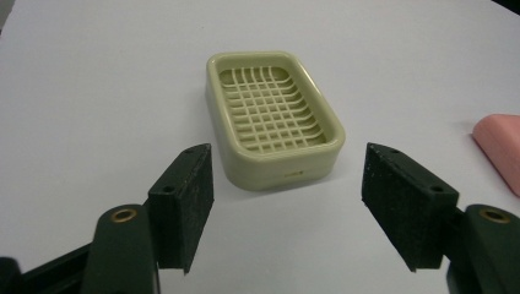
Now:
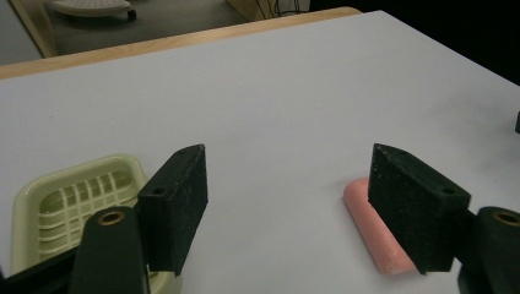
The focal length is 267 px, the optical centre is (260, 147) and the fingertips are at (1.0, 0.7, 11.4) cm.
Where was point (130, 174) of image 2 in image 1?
[289, 70]
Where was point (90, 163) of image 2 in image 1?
[258, 53]
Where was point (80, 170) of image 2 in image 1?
[248, 57]
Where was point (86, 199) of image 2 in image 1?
[251, 81]
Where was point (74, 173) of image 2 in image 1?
[244, 57]
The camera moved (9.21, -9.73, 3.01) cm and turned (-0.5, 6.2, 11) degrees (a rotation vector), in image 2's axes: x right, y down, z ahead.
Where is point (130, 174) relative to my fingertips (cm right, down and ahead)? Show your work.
In image 1: (289, 70)
Lens distortion: small
Without the rotation = (289, 70) rotated by (0.5, -6.2, -11) degrees = (245, 66)
Disparity in x = 245 - 130 = 115 px
Pixels from centre = 245 - 260 = -15 px
Depth = (focal length × move right - pixels from centre × move ahead) / disparity = (267 × 9.21 - (-15) × 3.01) / 115 = (2459.07 - (-45.15)) / 115 = 2504.22 / 115 = 21.8 cm
Right of the camera = (x - centre x) × depth / focal length = (130 - 260) × 21.8 / 267 = -10.6 cm
Down from the camera = (y - centre y) × depth / focal length = (174 - 147) × 21.8 / 267 = 2.2 cm
Offset = (right, down, depth) - fingertips = (-10.6, 2.2, 21.8) - (1.0, 0.7, 11.4) = (-11.6, 1.5, 10.4) cm
If I closed now, would that point be between the fingertips? no
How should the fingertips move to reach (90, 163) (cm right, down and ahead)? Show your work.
In image 1: (258, 53)
Lens distortion: small
Without the rotation = (258, 53) rotated by (0.5, -6.2, -11) degrees = (211, 54)
Disparity in x = 211 - 90 = 121 px
Pixels from centre = 211 - 260 = -49 px
Depth = (focal length × move right - pixels from centre × move ahead) / disparity = (267 × 9.21 - (-49) × 3.01) / 121 = (2459.07 - (-147.49)) / 121 = 2606.56 / 121 = 21.5 cm
Right of the camera = (x - centre x) × depth / focal length = (90 - 260) × 21.5 / 267 = -13.7 cm
Down from the camera = (y - centre y) × depth / focal length = (163 - 147) × 21.5 / 267 = 1.3 cm
Offset = (right, down, depth) - fingertips = (-13.7, 1.3, 21.5) - (1.0, 0.7, 11.4) = (-14.7, 0.6, 10.1) cm
If I closed now, would that point be between the fingertips? no
